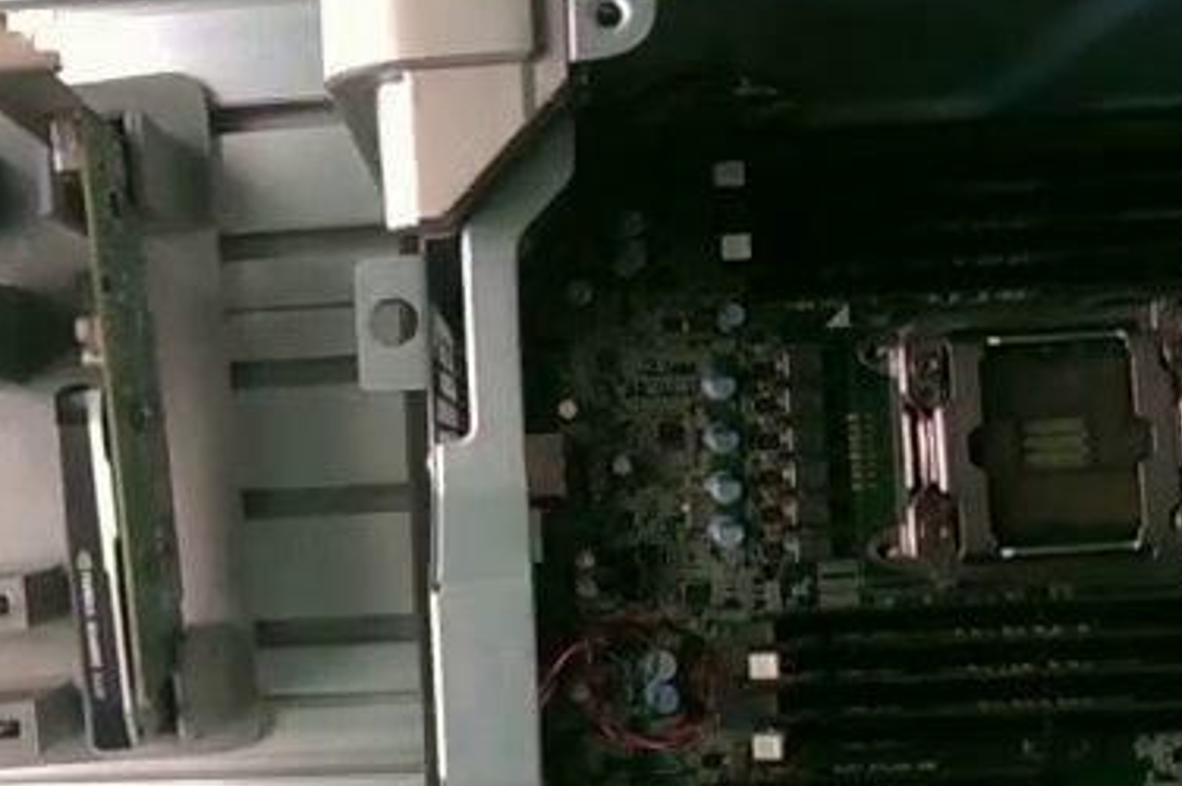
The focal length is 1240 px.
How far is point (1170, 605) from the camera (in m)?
0.340
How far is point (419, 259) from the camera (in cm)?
22.6
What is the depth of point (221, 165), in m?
0.387
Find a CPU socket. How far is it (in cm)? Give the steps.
Pixel: (1057, 435)
Edge pixels: (1037, 319), (1053, 567)
Size in the image = sqrt((1053 - 1037)^2 + (567 - 319)^2) = 249 px
True size: about 6.9 cm
Depth = focal length * true size / size in the image = 1240 * 6.9 / 249 = 34.4 cm
